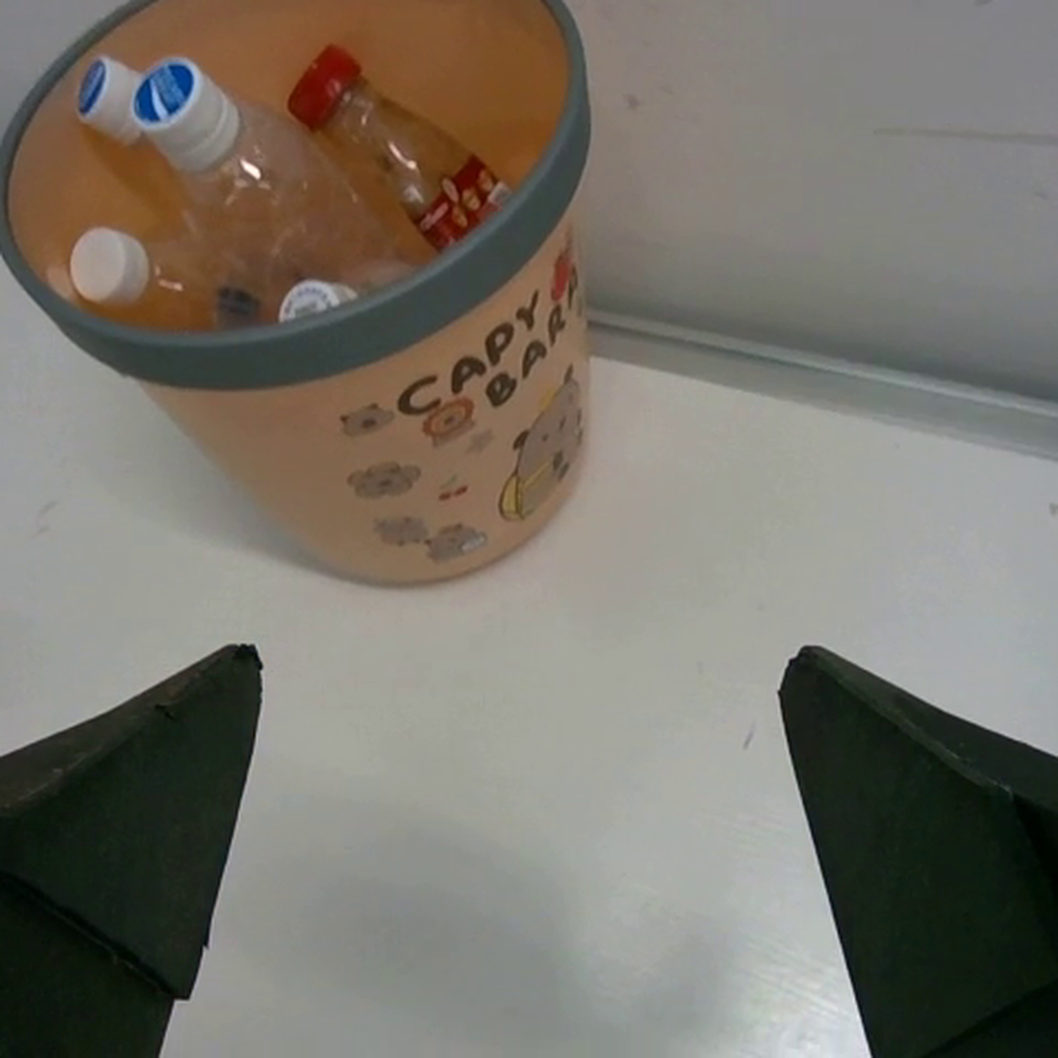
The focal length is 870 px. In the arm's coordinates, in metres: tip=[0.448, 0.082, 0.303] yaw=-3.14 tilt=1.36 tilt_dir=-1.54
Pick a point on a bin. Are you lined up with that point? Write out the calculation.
Bin: at (404, 424)
Where the gripper would land if lowered vertically: (620, 892)
Error right in the picture ≈ -0.070 m
Error up in the picture ≈ 0.159 m
Picture right, in the arm's axes = (cos(yaw), sin(yaw)) = (cos(-3.14), sin(-3.14)) = (-1.000, -0.002)
Picture up, in the arm's axes = (-sin(yaw), cos(yaw)) = (0.002, -1.000)
Move = error right × picture right + error up × picture up = -0.070 × (-1.000, -0.002) + 0.159 × (0.002, -1.000) = (0.070, -0.159) m
New position = tip + move = (0.448, 0.082) + (0.070, -0.159) = (0.518, -0.077) m
Distance to move = √(0.070² + (-0.159)²) = 0.174 m
Lined up (within 0.02 m)? 0.174 ≥ 0.02, so no
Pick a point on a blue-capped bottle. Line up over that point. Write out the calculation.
Blue-capped bottle: at (272, 199)
Where the gripper would land if lowered vertically: (620, 892)
Error right in the picture ≈ -0.110 m
Error up in the picture ≈ 0.226 m
Picture right, in the arm's axes = (cos(yaw), sin(yaw)) = (cos(-3.14), sin(-3.14)) = (-1.000, -0.002)
Picture up, in the arm's axes = (-sin(yaw), cos(yaw)) = (0.002, -1.000)
Move = error right × picture right + error up × picture up = -0.110 × (-1.000, -0.002) + 0.226 × (0.002, -1.000) = (0.110, -0.226) m
New position = tip + move = (0.448, 0.082) + (0.110, -0.226) = (0.558, -0.144) m
Distance to move = √(0.110² + (-0.226)²) = 0.251 m
Lined up before the move (within 0.02 m)? 0.251 ≥ 0.02, so no
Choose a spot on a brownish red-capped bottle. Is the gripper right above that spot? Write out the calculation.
Brownish red-capped bottle: at (448, 188)
Where the gripper would land if lowered vertically: (620, 892)
Error right in the picture ≈ -0.061 m
Error up in the picture ≈ 0.317 m
Picture right, in the arm's axes = (cos(yaw), sin(yaw)) = (cos(-3.14), sin(-3.14)) = (-1.000, -0.002)
Picture up, in the arm's axes = (-sin(yaw), cos(yaw)) = (0.002, -1.000)
Move = error right × picture right + error up × picture up = -0.061 × (-1.000, -0.002) + 0.317 × (0.002, -1.000) = (0.062, -0.317) m
New position = tip + move = (0.448, 0.082) + (0.062, -0.317) = (0.510, -0.235) m
Distance to move = √(0.062² + (-0.317)²) = 0.323 m
Lined up (within 0.02 m)? 0.323 ≥ 0.02, so no
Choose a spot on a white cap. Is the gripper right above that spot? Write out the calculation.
White cap: at (184, 111)
Where the gripper would land if lowered vertically: (620, 892)
Error right in the picture ≈ -0.121 m
Error up in the picture ≈ 0.216 m
Picture right, in the arm's axes = (cos(yaw), sin(yaw)) = (cos(-3.14), sin(-3.14)) = (-1.000, -0.002)
Picture up, in the arm's axes = (-sin(yaw), cos(yaw)) = (0.002, -1.000)
Move = error right × picture right + error up × picture up = -0.121 × (-1.000, -0.002) + 0.216 × (0.002, -1.000) = (0.121, -0.216) m
New position = tip + move = (0.448, 0.082) + (0.121, -0.216) = (0.569, -0.134) m
Distance to move = √(0.121² + (-0.216)²) = 0.248 m
Lined up (within 0.02 m)? 0.248 ≥ 0.02, so no
